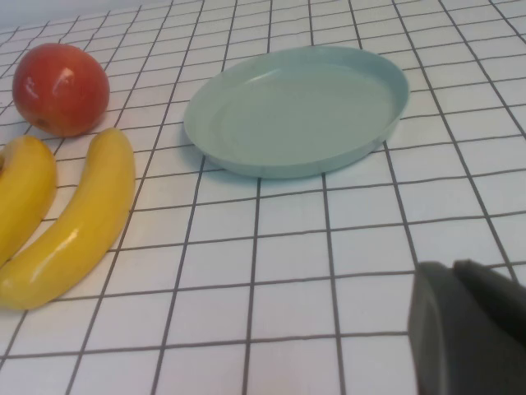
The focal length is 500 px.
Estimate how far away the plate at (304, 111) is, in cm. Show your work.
Physical size ≈ 20.6 cm
Edges: (186, 131), (408, 94)
Apparent size = √((408 − 186)² + (131 − 94)²) = 225 px
Depth = focal length × physical size ÷ apparent size = 500 × 20.6 ÷ 225 = 45.8 cm
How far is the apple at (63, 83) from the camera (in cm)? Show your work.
Physical size ≈ 9.1 cm
Edges: (41, 129), (80, 49)
Apparent size = √((80 − 41)² + (129 − 49)²) = 89 px
Depth = focal length × physical size ÷ apparent size = 500 × 9.1 ÷ 89 = 51.1 cm
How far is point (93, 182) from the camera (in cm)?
39.3
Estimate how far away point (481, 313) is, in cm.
9.0
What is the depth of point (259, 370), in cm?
28.0
